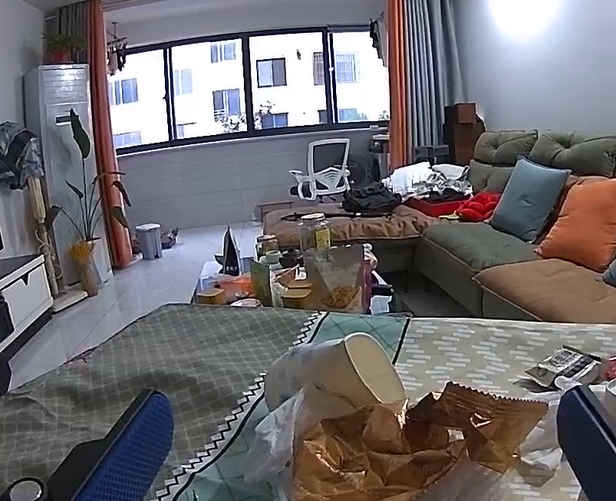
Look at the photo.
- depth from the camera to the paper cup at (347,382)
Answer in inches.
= 9.8
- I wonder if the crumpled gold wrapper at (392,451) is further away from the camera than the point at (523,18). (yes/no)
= no
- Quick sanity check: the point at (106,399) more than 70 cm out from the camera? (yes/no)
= no
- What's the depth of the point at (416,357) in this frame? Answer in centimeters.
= 37.6
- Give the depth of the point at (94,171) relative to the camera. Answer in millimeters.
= 3253
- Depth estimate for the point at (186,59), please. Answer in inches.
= 180.5
